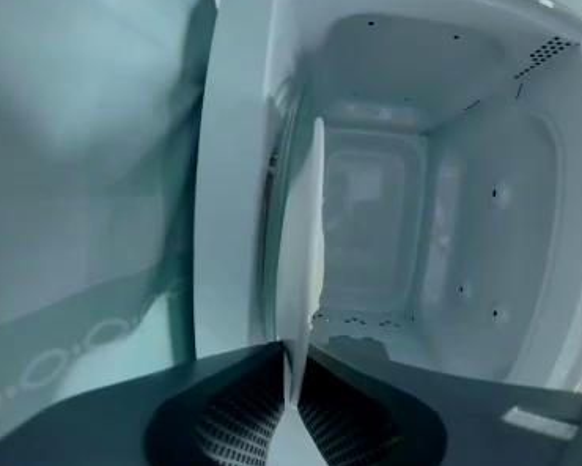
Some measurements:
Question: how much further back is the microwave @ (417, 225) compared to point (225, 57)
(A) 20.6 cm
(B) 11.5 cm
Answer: A

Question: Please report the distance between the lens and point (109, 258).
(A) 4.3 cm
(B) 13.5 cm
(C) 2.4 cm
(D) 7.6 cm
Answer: D

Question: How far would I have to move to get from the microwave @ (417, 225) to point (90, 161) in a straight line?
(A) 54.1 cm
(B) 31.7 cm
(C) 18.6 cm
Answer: B

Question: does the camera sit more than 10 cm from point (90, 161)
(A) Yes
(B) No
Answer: B

